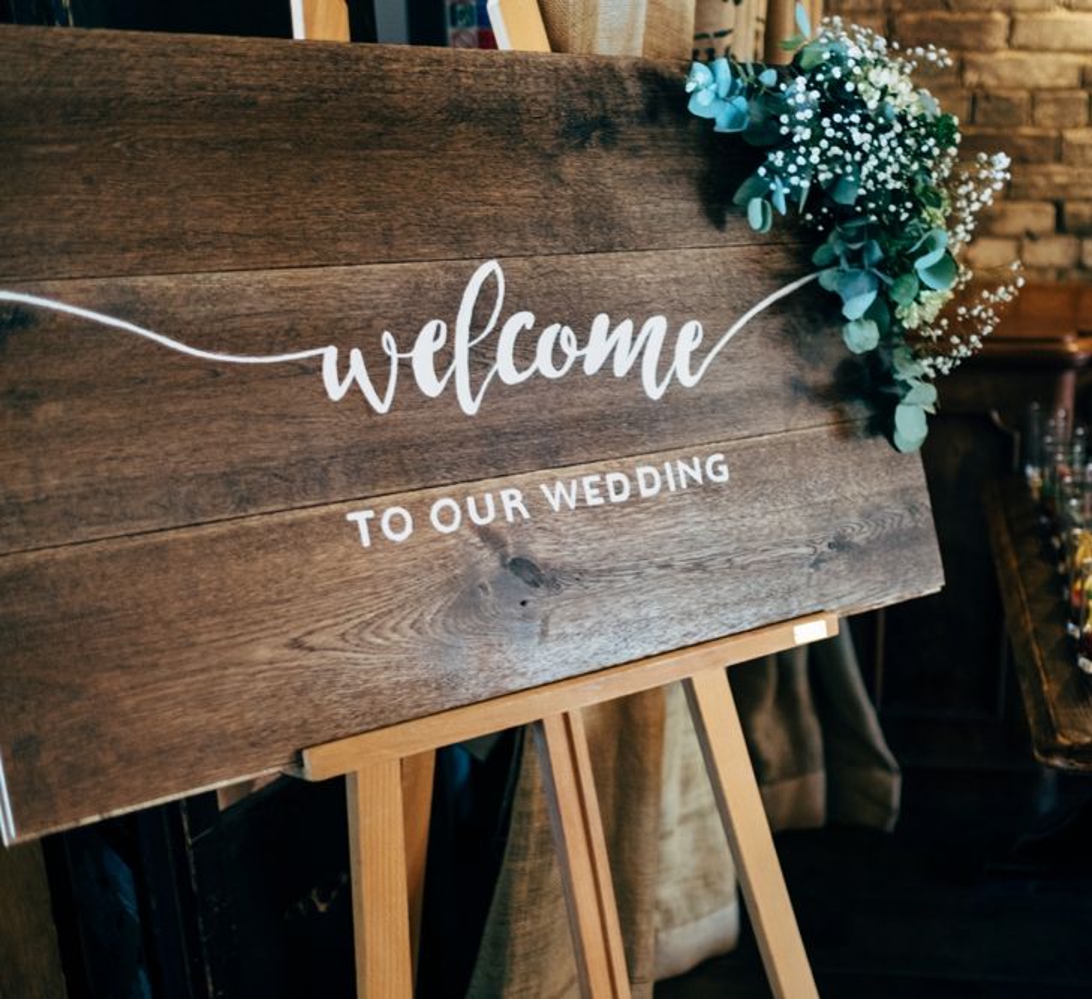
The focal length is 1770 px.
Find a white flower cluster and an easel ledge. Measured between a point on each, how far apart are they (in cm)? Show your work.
White flower cluster: pixel (863, 125), depth ≈ 168.8 cm
Easel ledge: pixel (557, 700), depth ≈ 155.3 cm
Difference in the image plane ≈ 60.9 cm
Depth difference = 168.8 − 155.3 = 13.5 cm
Total distance = √(difference in the image plane² + depth difference²) = √(60.9² + 13.5²) = 62.4 cm
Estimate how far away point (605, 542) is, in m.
1.585
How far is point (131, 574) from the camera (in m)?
1.374
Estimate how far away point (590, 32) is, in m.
1.771
